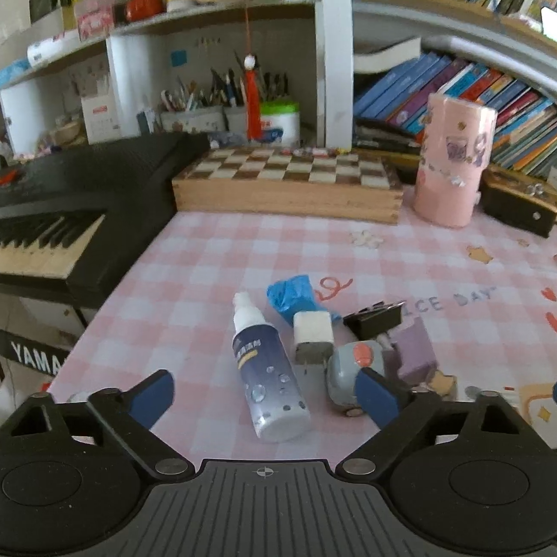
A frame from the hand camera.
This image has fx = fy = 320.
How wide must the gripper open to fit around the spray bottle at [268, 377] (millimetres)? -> 31 mm
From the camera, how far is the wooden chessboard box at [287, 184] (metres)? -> 0.353 m
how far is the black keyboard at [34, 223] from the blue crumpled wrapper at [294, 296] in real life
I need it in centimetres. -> 43.9 cm
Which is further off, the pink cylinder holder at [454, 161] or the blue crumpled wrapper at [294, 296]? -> the pink cylinder holder
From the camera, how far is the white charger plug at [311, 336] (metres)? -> 0.207 m
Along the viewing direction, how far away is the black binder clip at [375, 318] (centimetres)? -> 22.6 cm
